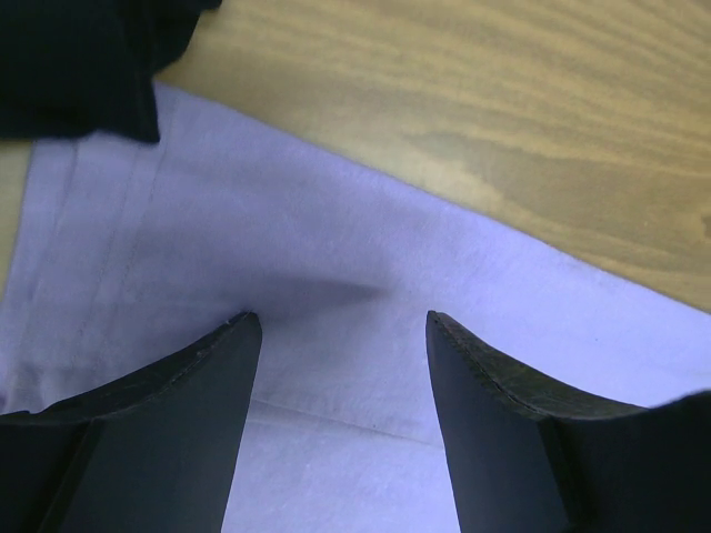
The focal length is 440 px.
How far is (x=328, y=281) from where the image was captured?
0.160 m

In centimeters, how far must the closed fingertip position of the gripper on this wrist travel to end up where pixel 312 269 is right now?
2.1

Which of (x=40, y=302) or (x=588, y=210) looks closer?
(x=40, y=302)

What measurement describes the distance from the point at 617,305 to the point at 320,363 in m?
0.159

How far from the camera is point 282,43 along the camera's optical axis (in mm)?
132

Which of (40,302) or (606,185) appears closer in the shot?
(40,302)

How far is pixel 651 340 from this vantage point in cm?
24.1

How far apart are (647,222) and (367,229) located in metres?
0.154

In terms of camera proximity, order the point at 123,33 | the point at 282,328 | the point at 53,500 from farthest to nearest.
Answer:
the point at 282,328, the point at 123,33, the point at 53,500

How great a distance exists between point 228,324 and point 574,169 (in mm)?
159

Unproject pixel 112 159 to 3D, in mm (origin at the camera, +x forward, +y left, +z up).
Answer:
(123, 70, 32)

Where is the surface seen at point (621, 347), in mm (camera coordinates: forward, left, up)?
(233, -142, -40)

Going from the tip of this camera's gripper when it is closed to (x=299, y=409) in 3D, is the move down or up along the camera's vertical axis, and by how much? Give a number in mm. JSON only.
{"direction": "down", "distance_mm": 37}

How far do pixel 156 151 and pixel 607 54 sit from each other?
18.0cm

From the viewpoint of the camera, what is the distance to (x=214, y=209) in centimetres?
13.8

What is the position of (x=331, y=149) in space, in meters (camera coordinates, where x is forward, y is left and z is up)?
(0.147, 0.009, 0.042)

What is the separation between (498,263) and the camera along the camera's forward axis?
187mm

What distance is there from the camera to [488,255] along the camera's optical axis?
0.184m

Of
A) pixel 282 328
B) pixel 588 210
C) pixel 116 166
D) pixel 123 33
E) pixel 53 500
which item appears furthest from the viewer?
pixel 588 210

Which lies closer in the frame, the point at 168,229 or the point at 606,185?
the point at 168,229

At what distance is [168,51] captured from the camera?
10.8cm

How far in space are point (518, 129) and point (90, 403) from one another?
16.8 centimetres

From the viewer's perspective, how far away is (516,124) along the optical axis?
0.172 meters

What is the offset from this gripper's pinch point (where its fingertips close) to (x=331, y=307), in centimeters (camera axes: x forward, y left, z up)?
(1.4, 0.4, 0.3)

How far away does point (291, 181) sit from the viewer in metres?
0.145

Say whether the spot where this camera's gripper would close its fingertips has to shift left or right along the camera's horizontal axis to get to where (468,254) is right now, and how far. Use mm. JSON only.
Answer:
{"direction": "right", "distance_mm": 51}

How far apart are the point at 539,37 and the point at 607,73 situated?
0.040m
